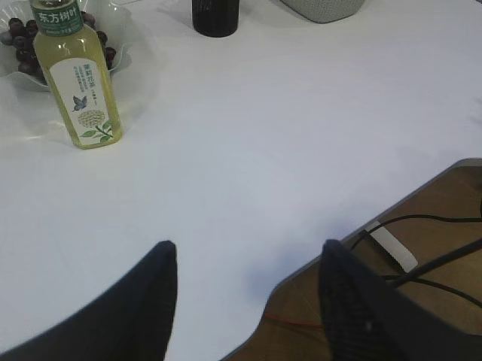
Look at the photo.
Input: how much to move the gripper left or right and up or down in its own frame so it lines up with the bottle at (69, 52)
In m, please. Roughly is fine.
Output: Move the gripper 0.17 m to the left and 0.05 m up.
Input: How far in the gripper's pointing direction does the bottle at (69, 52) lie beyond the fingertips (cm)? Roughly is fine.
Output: Approximately 28 cm.
